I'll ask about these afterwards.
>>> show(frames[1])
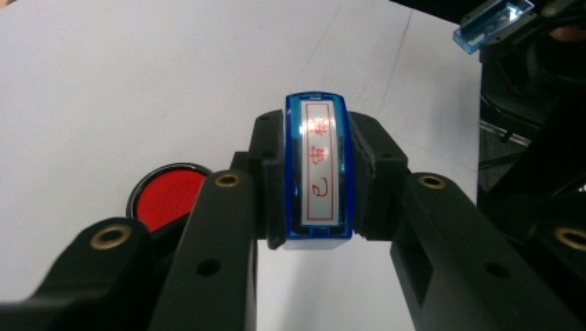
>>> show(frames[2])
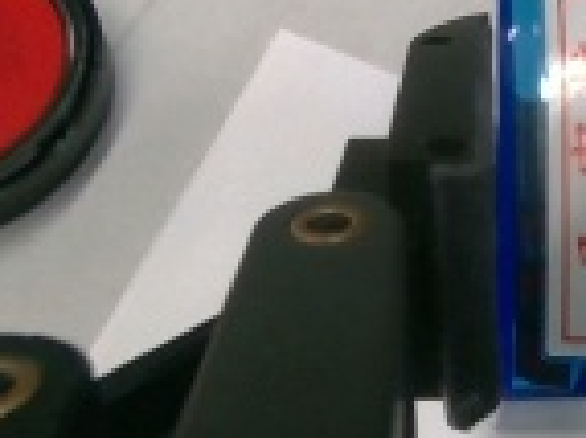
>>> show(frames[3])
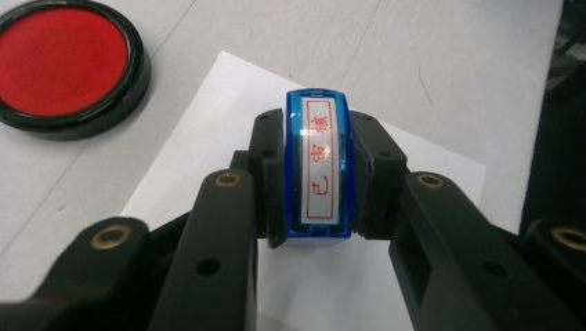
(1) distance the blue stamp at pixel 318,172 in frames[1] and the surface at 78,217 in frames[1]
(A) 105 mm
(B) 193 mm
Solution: (B) 193 mm
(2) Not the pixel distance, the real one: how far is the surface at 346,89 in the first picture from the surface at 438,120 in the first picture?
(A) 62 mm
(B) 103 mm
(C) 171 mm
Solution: (B) 103 mm
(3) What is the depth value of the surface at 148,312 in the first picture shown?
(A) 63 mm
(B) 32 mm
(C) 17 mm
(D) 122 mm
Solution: (A) 63 mm
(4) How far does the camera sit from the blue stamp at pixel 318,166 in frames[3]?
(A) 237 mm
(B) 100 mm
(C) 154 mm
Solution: (B) 100 mm
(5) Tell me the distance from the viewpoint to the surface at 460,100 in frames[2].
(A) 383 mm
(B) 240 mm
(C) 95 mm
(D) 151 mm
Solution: (C) 95 mm
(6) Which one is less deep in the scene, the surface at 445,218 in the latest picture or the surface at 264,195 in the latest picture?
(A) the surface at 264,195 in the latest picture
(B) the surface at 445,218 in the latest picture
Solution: (B) the surface at 445,218 in the latest picture
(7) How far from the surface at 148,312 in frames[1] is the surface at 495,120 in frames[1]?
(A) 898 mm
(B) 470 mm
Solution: (A) 898 mm
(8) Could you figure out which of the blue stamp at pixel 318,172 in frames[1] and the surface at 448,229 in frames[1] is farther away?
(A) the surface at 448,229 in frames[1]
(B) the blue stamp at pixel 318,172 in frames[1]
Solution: (B) the blue stamp at pixel 318,172 in frames[1]
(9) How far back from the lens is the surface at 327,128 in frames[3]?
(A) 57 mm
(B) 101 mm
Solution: (B) 101 mm
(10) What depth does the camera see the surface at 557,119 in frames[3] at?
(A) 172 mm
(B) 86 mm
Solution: (A) 172 mm
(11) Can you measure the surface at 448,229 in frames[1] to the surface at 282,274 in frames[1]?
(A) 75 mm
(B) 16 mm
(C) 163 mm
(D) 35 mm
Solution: (C) 163 mm
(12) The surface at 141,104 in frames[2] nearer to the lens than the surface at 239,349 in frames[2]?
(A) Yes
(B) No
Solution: (B) No
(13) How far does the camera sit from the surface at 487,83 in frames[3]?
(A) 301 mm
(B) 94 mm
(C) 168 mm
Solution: (C) 168 mm
